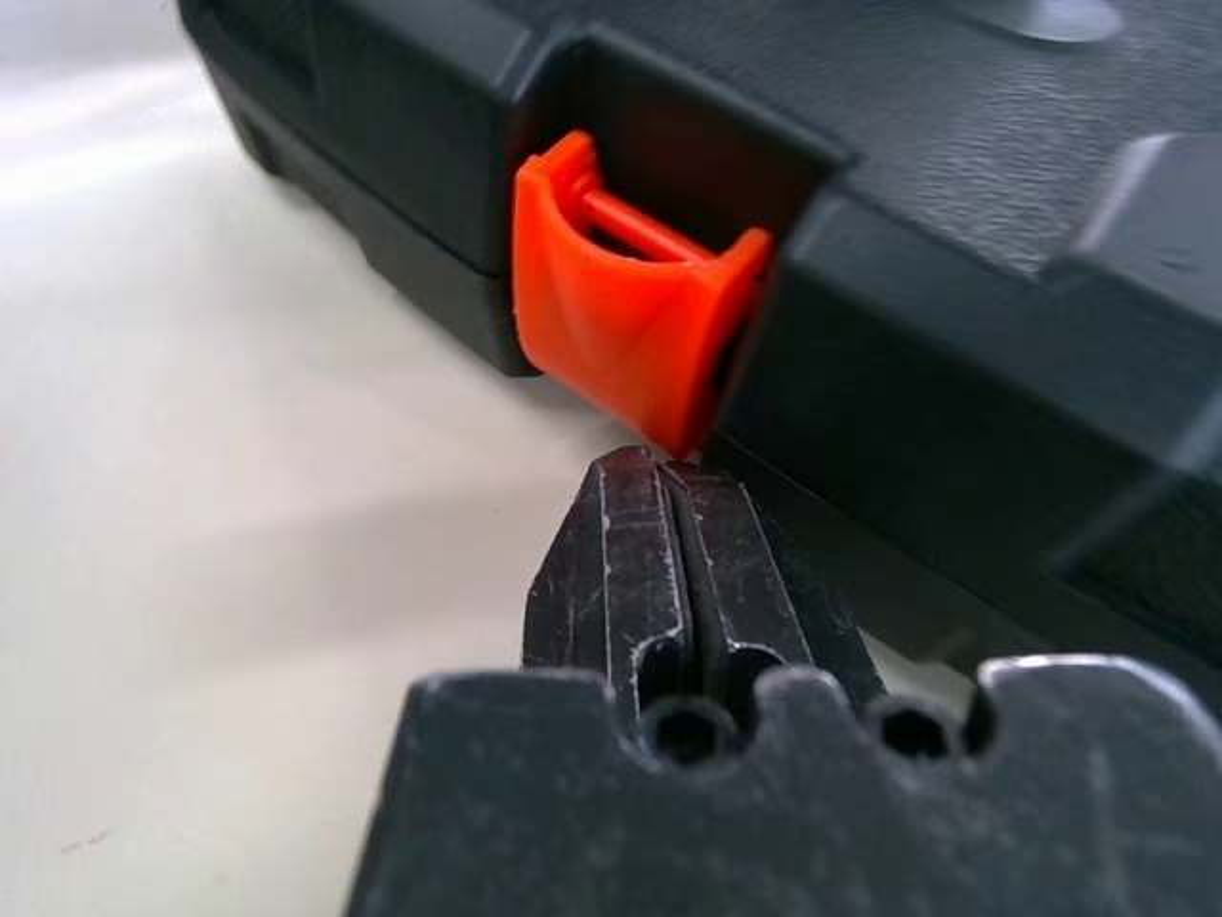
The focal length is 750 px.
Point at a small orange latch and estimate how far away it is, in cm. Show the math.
Location: (631, 325)
Edges: (512, 231), (727, 348)
Apparent size = √((727 - 512)² + (348 - 231)²) = 245 px
True size ≈ 2.9 cm
Distance = focal length × true size / apparent size = 750 × 2.9 / 245 = 8.9 cm
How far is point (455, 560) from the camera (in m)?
0.11
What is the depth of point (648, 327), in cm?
8.0
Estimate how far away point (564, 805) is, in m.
0.04
